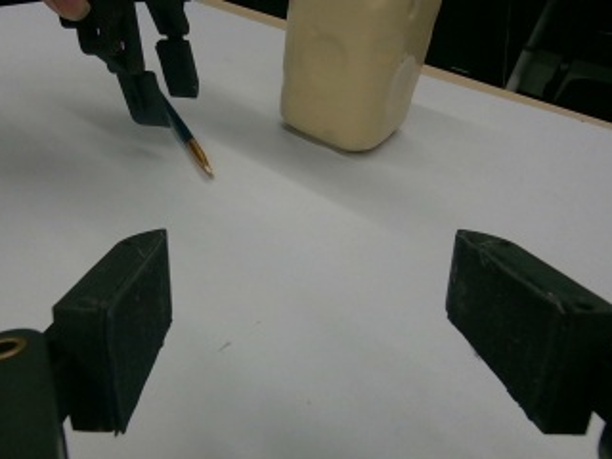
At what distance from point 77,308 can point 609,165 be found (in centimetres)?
39.1

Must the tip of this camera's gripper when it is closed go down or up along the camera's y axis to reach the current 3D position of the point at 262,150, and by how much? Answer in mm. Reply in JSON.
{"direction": "up", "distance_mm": 63}

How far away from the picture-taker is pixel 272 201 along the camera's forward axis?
0.25 metres

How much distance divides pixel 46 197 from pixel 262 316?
0.487ft

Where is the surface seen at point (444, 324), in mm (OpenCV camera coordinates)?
(64, 44, 198)

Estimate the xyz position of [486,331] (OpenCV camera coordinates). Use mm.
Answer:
(38, 21, 90)

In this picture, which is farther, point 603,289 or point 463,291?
point 603,289

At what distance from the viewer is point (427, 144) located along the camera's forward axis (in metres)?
0.33

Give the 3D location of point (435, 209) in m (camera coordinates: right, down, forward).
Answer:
(0.080, -0.013, 0.267)

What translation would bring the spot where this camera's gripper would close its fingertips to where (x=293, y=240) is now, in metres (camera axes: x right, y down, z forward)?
(-0.007, -0.001, 0.116)

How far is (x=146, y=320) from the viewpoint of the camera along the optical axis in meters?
0.08

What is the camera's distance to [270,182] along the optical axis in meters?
0.27

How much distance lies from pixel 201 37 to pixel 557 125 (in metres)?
0.38

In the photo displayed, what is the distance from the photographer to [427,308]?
0.20m

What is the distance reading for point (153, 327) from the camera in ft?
0.27

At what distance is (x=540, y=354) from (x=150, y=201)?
21.3 centimetres

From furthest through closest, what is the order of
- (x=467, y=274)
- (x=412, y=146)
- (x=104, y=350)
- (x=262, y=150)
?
(x=412, y=146) > (x=262, y=150) > (x=467, y=274) > (x=104, y=350)

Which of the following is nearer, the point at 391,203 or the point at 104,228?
the point at 104,228

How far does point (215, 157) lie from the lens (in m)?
0.28

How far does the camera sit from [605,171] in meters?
0.33

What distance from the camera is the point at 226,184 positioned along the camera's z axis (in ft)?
0.85

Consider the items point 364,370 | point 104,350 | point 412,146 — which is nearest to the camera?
point 104,350

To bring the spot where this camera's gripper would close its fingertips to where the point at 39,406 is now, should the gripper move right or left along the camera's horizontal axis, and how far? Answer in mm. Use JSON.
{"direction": "left", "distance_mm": 33}

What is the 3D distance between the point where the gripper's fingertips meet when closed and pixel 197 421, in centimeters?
8.3

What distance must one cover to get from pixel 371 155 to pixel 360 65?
70mm

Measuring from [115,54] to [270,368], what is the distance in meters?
0.19

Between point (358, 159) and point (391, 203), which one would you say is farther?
point (358, 159)
